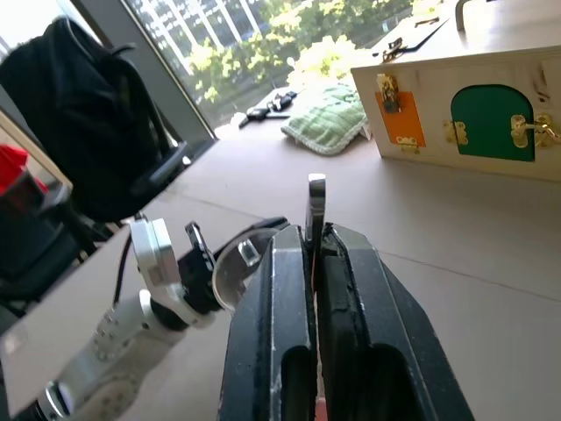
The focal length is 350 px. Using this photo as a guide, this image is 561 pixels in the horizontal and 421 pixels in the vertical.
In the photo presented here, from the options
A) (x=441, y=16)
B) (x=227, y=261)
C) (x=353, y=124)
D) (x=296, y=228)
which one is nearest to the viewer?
(x=296, y=228)

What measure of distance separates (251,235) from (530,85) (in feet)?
0.795

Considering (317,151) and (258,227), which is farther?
(317,151)

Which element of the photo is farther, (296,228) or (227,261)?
(227,261)

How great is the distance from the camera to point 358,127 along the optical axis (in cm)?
49.7

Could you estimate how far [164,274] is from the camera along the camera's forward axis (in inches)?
9.75

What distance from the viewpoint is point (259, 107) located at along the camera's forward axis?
76.8 centimetres

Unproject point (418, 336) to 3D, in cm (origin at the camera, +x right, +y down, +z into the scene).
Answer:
(2.5, 2.1, 6.1)

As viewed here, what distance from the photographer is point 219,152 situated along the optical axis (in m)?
0.752

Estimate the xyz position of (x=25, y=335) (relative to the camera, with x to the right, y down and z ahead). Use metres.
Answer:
(-0.406, 0.197, 0.567)

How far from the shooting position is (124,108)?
0.915 metres

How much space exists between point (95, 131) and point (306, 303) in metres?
0.989

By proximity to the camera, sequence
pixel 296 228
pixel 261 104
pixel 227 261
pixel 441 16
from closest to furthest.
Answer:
pixel 296 228
pixel 227 261
pixel 441 16
pixel 261 104

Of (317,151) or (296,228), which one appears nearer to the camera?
(296,228)

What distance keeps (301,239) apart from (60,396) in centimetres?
30.0

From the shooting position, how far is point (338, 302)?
0.216ft

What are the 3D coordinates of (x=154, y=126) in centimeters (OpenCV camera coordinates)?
(-33.3, -24.2, 96.4)

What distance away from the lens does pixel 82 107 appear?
89.6 cm

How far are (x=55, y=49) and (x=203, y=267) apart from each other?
908 millimetres

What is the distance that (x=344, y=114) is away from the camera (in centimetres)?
51.9

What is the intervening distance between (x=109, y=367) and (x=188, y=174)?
20.62 inches

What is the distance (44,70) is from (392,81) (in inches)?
35.82

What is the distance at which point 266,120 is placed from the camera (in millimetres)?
740
